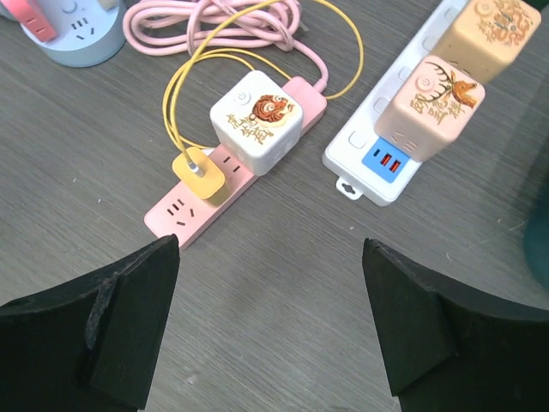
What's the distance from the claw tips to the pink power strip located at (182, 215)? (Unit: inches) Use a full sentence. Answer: The distance from the fingertips to the pink power strip located at (182, 215) is 6.7 in.
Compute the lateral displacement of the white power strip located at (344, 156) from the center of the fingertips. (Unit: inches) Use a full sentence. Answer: The left/right gap between the gripper fingers and the white power strip located at (344, 156) measures 2.5 in to the right.
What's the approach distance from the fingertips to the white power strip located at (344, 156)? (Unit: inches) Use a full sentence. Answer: Depth-wise, along the approach, the white power strip located at (344, 156) lies in front of the fingers by 5.8 in.
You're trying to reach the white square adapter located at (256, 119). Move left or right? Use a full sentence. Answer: Relative to my fingers, the white square adapter located at (256, 119) is on my left.
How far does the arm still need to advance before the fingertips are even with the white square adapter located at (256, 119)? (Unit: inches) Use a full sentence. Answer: The fingertips would come level with the white square adapter located at (256, 119) after a forward move of 5.1 in.
